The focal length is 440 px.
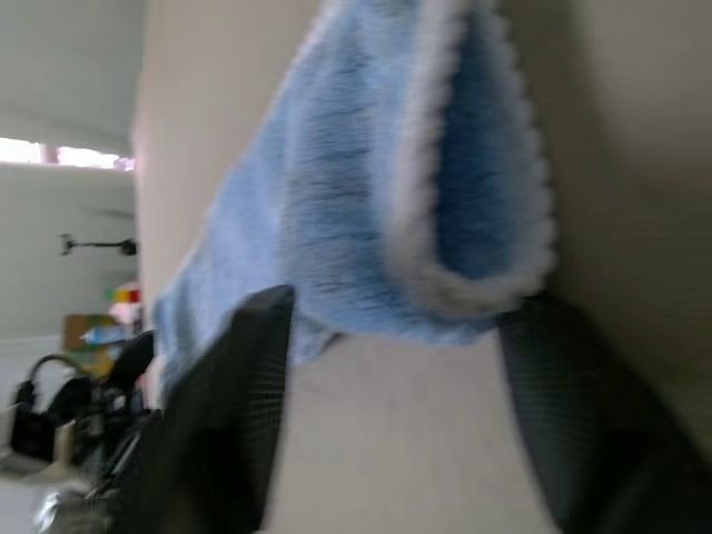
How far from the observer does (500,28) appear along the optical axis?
8.4 cm

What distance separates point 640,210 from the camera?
70 mm

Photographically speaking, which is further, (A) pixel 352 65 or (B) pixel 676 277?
(A) pixel 352 65

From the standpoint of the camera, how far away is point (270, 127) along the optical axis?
0.621 ft

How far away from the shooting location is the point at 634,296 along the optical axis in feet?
0.235

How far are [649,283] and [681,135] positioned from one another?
0.075 feet

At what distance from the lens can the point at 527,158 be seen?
0.270 feet

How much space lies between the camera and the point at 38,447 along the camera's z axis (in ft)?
1.031

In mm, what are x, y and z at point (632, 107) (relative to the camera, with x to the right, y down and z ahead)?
(45, -25, 70)

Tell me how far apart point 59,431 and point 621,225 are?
39.5 cm

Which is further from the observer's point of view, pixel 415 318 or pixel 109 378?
pixel 109 378

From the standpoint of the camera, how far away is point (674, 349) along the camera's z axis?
6.8 centimetres

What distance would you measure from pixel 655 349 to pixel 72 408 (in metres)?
0.402

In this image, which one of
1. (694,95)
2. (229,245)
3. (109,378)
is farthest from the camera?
(109,378)

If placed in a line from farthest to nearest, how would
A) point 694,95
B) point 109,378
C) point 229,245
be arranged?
point 109,378
point 229,245
point 694,95

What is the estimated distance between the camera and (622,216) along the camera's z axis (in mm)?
72

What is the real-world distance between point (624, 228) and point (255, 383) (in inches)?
2.56

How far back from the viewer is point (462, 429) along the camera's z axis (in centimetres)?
9.6

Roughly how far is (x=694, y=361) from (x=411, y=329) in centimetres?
4.9

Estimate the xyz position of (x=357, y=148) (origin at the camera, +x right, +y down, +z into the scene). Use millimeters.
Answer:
(2, -30, 113)

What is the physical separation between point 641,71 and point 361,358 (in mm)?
96

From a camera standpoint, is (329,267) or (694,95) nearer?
(694,95)

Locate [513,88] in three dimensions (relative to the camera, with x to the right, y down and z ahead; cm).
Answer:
(3.1, -3.4, 8.4)
